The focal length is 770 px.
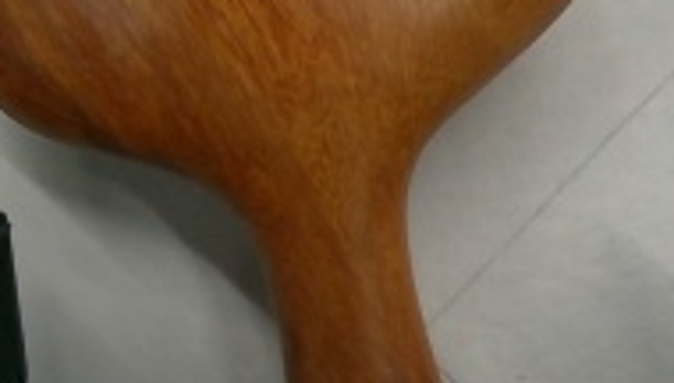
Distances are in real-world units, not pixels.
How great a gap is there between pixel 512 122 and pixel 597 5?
0.94 inches

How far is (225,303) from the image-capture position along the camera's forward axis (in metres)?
0.12

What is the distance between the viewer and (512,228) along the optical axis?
118mm

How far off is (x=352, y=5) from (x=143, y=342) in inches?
2.66

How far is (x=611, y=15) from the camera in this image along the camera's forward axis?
0.405ft

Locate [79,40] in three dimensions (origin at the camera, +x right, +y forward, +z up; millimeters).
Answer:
(-26, 77, 15)

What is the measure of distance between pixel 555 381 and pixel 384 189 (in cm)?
5.3

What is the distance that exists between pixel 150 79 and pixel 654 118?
8.1 centimetres

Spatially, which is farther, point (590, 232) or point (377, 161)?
point (590, 232)

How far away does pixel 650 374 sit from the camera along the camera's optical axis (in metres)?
0.11

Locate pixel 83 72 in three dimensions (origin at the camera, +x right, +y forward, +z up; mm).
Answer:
(-27, 80, 12)

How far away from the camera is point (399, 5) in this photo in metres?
0.07

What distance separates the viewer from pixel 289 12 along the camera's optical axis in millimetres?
74

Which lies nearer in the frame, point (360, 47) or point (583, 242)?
point (360, 47)

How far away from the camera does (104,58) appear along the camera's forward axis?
7.6 centimetres

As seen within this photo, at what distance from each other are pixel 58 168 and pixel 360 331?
0.07m

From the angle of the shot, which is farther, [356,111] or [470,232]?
[470,232]

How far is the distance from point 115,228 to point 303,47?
2.37 inches

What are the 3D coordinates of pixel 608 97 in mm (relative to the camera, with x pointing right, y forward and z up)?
(42, 121, 15)

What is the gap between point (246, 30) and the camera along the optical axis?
74 mm

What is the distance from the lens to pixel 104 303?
119mm
